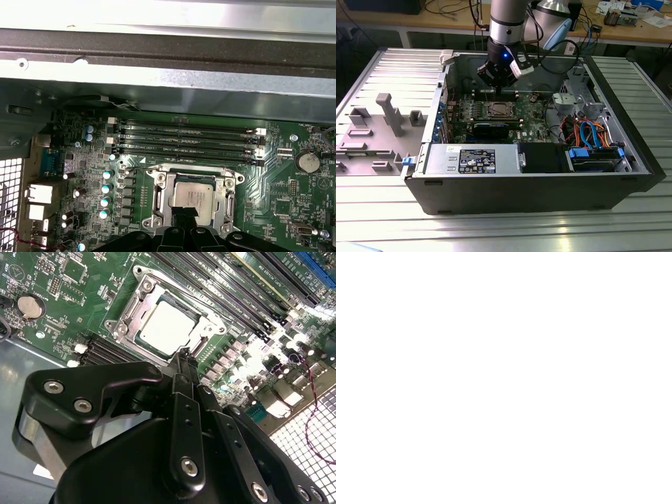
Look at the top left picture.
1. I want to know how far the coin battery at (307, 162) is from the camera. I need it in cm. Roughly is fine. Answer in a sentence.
The z-distance from the camera to the coin battery at (307, 162) is 21 centimetres.
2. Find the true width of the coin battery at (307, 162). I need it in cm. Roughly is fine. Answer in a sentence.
The real-world width of the coin battery at (307, 162) is close to 2 centimetres.
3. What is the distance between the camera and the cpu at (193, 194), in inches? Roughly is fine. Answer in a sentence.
The cpu at (193, 194) is at a depth of 8 inches.
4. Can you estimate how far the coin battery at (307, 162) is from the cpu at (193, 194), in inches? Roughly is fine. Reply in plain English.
Straight-line distance, the cpu at (193, 194) to the coin battery at (307, 162): 5 inches.
